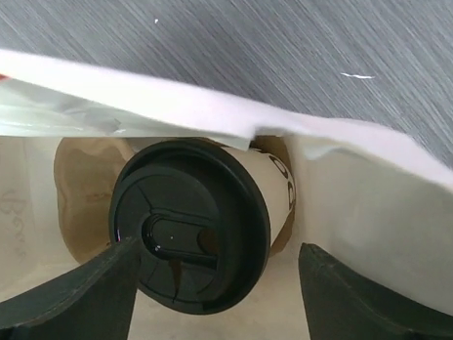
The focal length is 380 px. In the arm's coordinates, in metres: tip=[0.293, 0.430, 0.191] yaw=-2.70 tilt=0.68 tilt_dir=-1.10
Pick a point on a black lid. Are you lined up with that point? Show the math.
Black lid: at (185, 197)
Where the gripper would land, going straight down: (220, 236)
Offset right in the picture ≈ -0.016 m
Offset up in the picture ≈ 0.017 m
Picture right, in the arm's axes = (cos(yaw), sin(yaw)) = (cos(-2.70), sin(-2.70)) = (-0.904, -0.427)
Picture up, in the arm's axes = (-sin(yaw), cos(yaw)) = (0.427, -0.904)
Move = offset right · picture right + offset up · picture up = -0.016 · (-0.904, -0.427) + 0.017 · (0.427, -0.904) = (0.022, -0.009) m
Goal = tip + move = (0.293, 0.430) + (0.022, -0.009) = (0.315, 0.421) m
Length of the move = √(0.022² + (-0.009)²) = 0.024 m
Lined up (within 0.02 m)? 0.024 ≥ 0.02, so no
